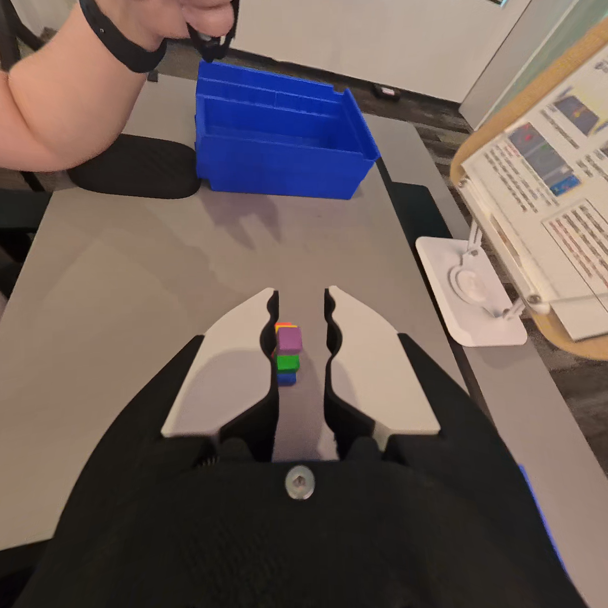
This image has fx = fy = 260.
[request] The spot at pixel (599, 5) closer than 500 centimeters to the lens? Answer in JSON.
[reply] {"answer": true}
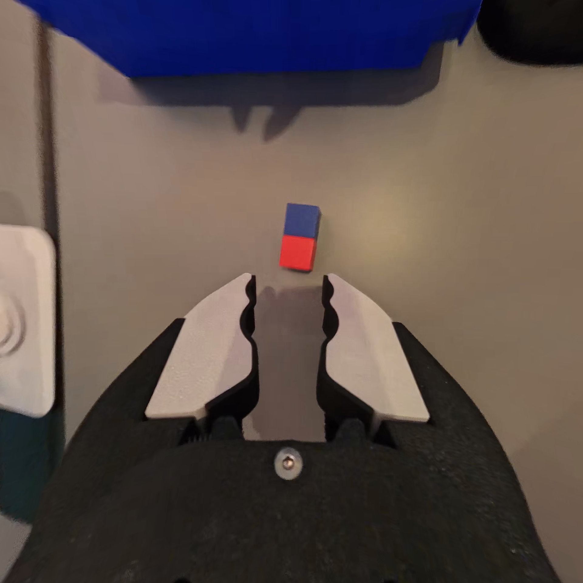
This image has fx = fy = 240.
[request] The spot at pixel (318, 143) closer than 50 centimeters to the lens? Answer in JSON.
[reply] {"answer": true}
